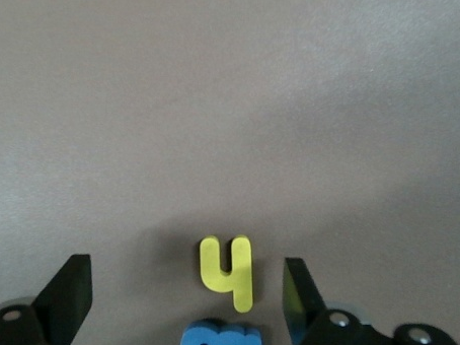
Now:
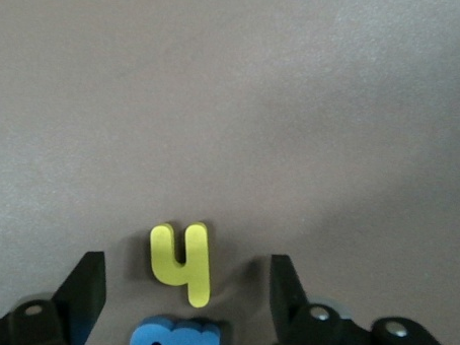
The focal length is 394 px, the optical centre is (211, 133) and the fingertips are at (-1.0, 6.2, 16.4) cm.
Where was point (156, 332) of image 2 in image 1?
[204, 334]
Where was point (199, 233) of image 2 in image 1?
[243, 245]
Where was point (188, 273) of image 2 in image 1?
[234, 281]
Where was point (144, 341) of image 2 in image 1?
[193, 343]
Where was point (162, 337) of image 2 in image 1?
[209, 339]
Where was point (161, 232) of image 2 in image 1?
[209, 244]
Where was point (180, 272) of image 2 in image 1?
[226, 280]
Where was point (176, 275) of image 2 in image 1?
[223, 283]
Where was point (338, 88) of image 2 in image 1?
[347, 103]
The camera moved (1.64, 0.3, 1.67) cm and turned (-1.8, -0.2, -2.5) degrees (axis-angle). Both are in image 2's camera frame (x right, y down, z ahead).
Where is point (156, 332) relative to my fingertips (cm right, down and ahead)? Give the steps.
In image 1: (204, 334)
Lens distortion: small
Corrected for the turn = (204, 334) rotated by (1.8, 0.2, 2.5) degrees = (197, 318)
Disparity in x = 197 - 156 = 41 px
Pixels from centre = 197 - 211 = -14 px
Depth = (focal length × move right - pixels from centre × move ahead) / disparity = (394 × 1.64 - (-14) × 1.67) / 41 = (646.16 - (-23.38)) / 41 = 669.54 / 41 = 16.3 cm
Right of the camera = (x - centre x) × depth / focal length = (156 - 211) × 16.3 / 394 = -2.3 cm
Down from the camera = (y - centre y) × depth / focal length = (332 - 133) × 16.3 / 394 = 8.2 cm
From the fingertips = (right, down, depth) - fingertips = (-2.3, 8.2, 16.3) - (-1.0, 6.2, 16.4) = (-1.3, 2.0, -0.1) cm
Is that point where the fingertips would close? no
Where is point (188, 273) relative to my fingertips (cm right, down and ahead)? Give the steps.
In image 1: (234, 281)
Lens distortion: small
Corrected for the turn = (234, 281) rotated by (1.8, 0.2, 2.5) degrees = (229, 268)
Disparity in x = 229 - 188 = 41 px
Pixels from centre = 229 - 211 = 18 px
Depth = (focal length × move right - pixels from centre × move ahead) / disparity = (394 × 1.64 - 18 × 1.67) / 41 = (646.16 - 30.06) / 41 = 616.1 / 41 = 15.0 cm
Right of the camera = (x - centre x) × depth / focal length = (188 - 211) × 15.0 / 394 = -0.9 cm
Down from the camera = (y - centre y) × depth / focal length = (273 - 133) × 15.0 / 394 = 5.3 cm
From the fingertips = (right, down, depth) - fingertips = (-0.9, 5.3, 15.0) - (-1.0, 6.2, 16.4) = (0.1, -0.9, -1.4) cm
Is that point where the fingertips would close? yes
